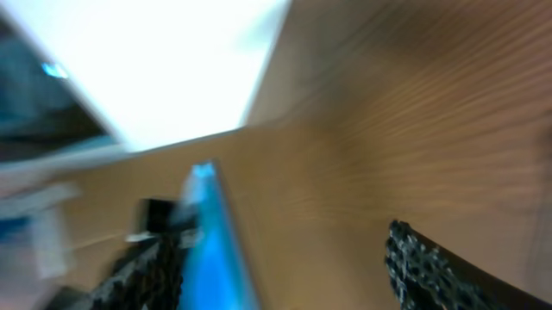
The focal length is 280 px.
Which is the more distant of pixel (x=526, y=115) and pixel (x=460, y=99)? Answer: pixel (x=460, y=99)
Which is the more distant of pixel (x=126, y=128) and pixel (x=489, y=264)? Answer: pixel (x=126, y=128)
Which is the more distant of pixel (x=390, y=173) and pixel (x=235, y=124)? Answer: pixel (x=235, y=124)
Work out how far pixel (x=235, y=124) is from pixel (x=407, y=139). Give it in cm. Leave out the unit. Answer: 67.5
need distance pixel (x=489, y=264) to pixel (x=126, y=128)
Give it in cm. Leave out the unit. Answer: 72.5
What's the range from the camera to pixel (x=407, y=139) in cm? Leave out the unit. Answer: 27.5
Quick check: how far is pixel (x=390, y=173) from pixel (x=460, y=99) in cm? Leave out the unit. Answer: 11.6
